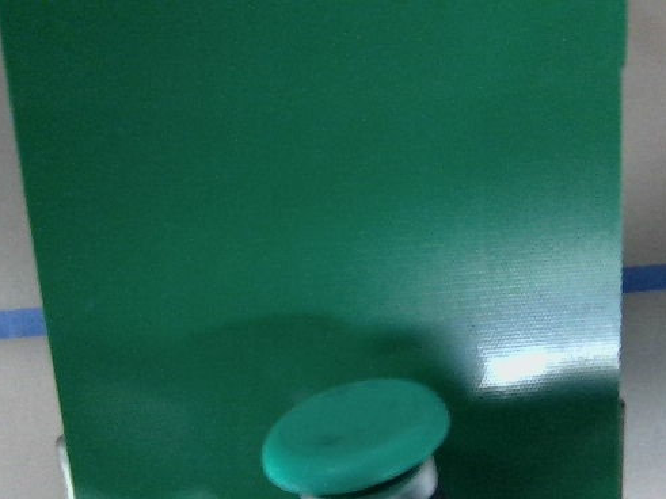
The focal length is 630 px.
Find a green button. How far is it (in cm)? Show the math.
Location: (349, 440)
Endpoints: (263, 467), (444, 407)
Apparent size = sqrt((444 - 263)^2 + (467 - 407)^2) = 191 px
Real size: about 4.5 cm
Distance from the camera = focal length * real size / apparent size = 630 * 4.5 / 191 = 14.8 cm
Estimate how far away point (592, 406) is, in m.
0.175
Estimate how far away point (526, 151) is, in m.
0.160
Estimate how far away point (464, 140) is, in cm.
15.8
